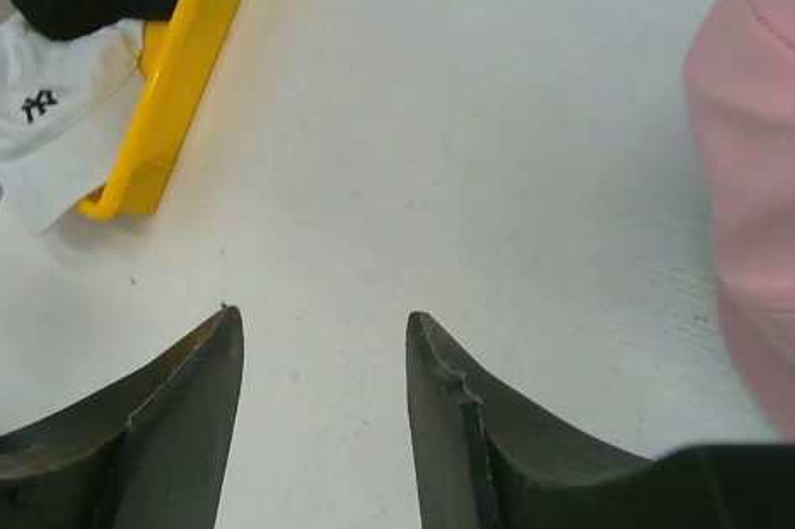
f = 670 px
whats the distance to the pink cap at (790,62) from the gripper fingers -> 13.1 cm
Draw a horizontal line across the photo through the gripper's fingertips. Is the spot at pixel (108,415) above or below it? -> below
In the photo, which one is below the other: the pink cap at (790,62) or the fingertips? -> the fingertips
